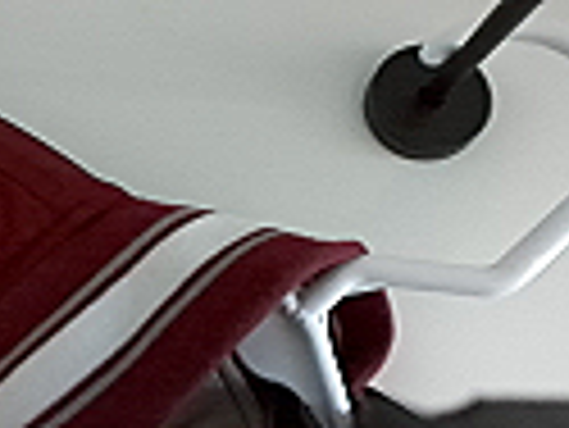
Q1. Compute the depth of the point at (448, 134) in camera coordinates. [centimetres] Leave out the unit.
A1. 22.4

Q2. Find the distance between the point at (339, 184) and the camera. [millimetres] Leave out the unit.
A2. 216

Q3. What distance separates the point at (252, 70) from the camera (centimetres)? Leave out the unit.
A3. 22.1

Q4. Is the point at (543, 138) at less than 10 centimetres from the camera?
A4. No.

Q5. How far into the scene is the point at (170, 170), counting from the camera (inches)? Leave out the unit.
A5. 8.1

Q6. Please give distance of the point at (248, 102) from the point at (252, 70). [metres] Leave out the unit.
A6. 0.018

